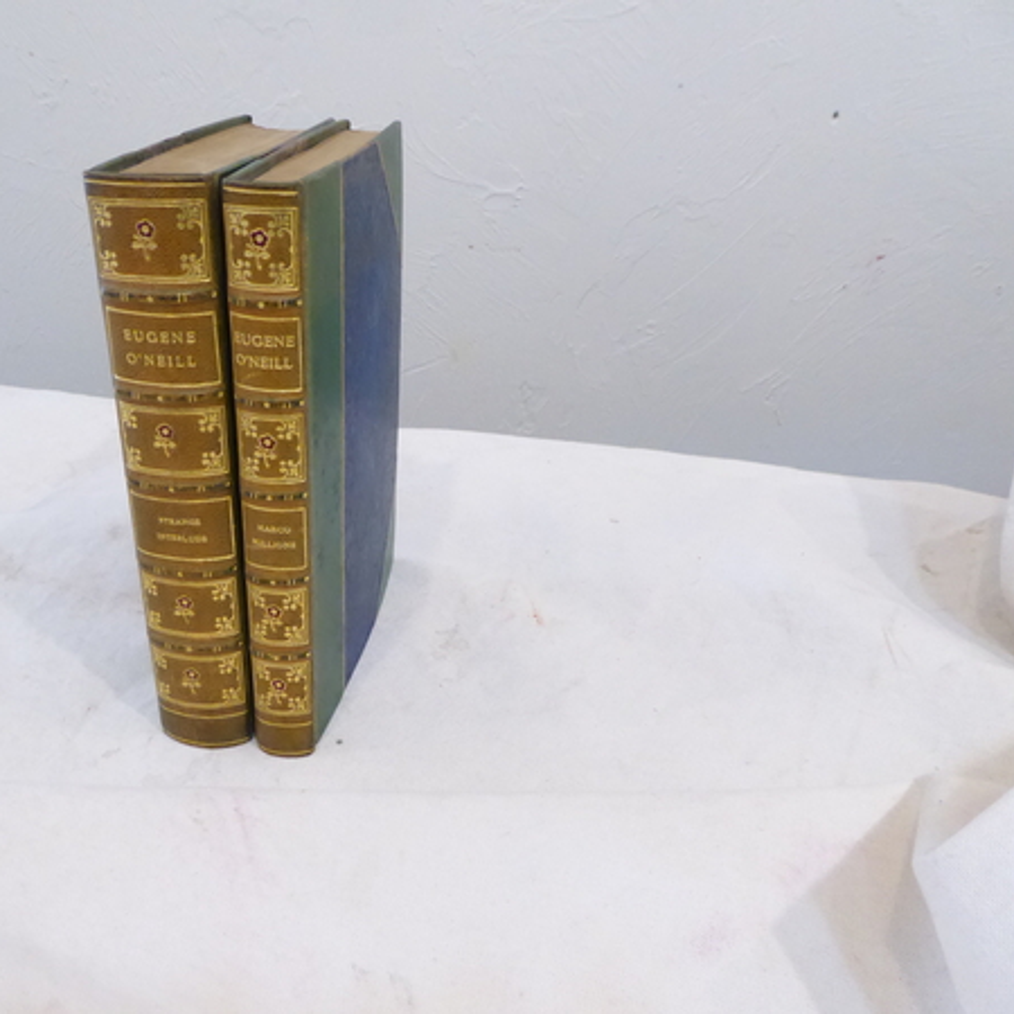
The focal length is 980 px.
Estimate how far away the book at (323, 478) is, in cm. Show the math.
Edges: (311, 128), (311, 753)
Physical size ~ 24.5 cm
Size in the image = 753 - 128 = 625 px
Distance from the camera = focal length * physical size / size in the image = 980 * 24.5 / 625 = 38.4 cm
